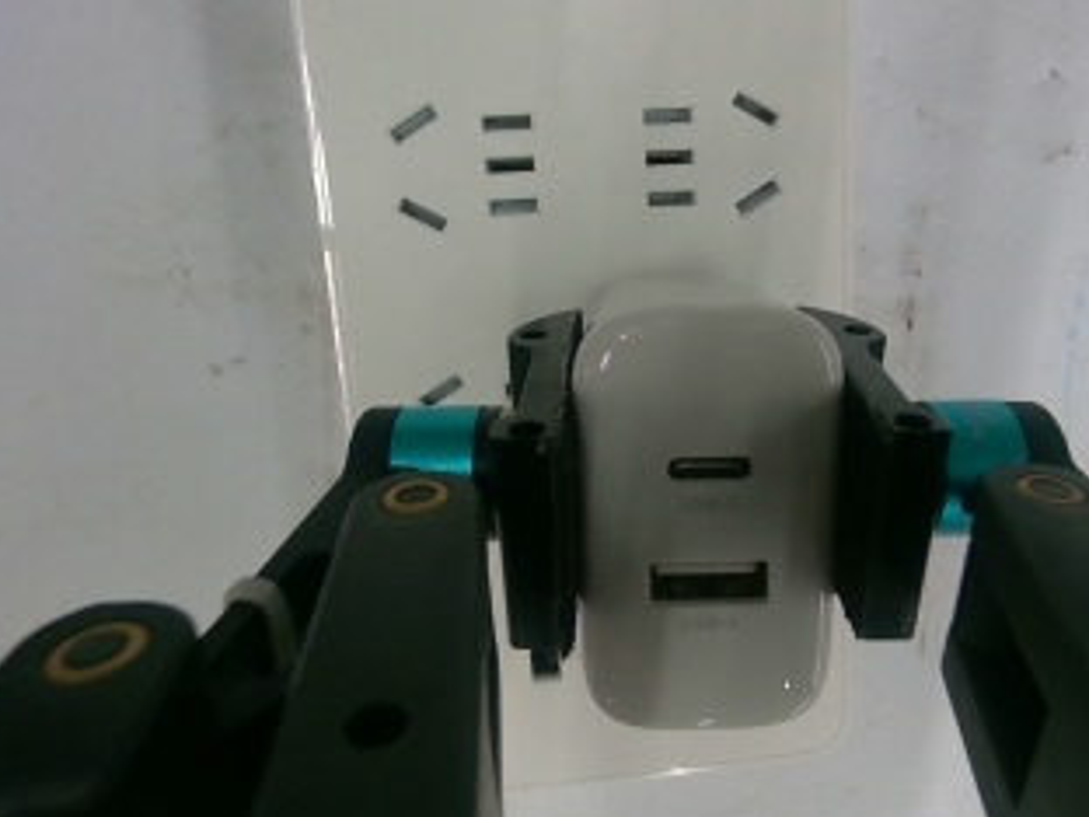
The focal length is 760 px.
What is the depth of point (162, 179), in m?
0.141
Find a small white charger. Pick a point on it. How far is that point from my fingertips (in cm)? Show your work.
Where the fingertips would meet: pixel (687, 462), depth ~ 11.2 cm
Small white charger: pixel (706, 371), depth ~ 9.0 cm
Forward = object depth - fingertip depth = 9.0 - 11.2 = -2.2 cm
Right of the fingertips ~ 0.1 cm
Down from the fingertips ~ -1.2 cm
Total distance = sqrt(forward**2 + right**2 + down**2) = sqrt((-2.2)**2 + 0.1**2 + (-1.2)**2) = 2.5 cm
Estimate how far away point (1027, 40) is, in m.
0.152
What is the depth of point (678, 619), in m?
0.098
